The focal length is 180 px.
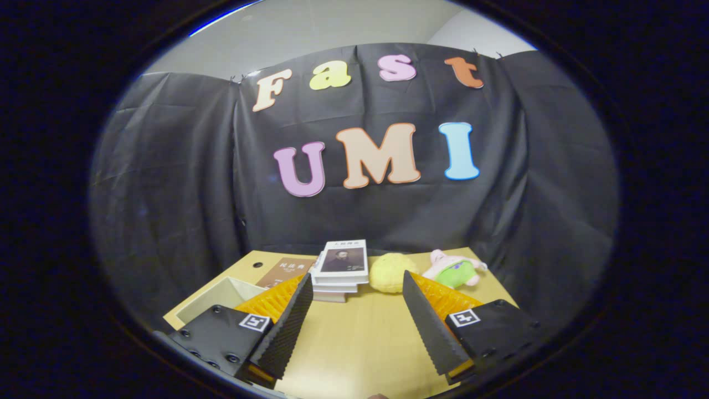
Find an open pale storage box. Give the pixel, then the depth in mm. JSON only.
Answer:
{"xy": [221, 302], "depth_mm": 344}

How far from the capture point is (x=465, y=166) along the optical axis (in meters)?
0.747

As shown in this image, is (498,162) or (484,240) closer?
(498,162)

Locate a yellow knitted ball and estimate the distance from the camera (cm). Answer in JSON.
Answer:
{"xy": [390, 271], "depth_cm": 53.5}

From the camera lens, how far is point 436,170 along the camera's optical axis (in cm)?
78.7

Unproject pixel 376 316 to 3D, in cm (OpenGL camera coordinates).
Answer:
(5.4, -36.9, -44.1)

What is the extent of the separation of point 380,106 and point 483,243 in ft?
3.204

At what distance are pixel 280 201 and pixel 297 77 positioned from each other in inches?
36.06

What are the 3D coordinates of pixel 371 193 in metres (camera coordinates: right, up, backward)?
(0.063, 0.075, -0.889)

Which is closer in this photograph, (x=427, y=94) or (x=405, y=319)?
(x=405, y=319)

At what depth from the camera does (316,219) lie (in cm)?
99.5

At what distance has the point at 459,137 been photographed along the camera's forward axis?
72.1cm

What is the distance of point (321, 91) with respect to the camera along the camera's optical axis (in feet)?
2.641

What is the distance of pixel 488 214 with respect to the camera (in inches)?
29.85

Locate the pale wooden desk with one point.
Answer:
[354,343]

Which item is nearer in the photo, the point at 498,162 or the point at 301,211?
the point at 498,162

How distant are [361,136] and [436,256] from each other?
27.74 inches

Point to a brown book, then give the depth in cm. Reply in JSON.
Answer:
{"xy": [288, 271], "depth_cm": 65.9}

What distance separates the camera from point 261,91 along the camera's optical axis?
0.876m

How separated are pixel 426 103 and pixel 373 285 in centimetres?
93.6

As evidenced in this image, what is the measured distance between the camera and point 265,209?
3.411 feet
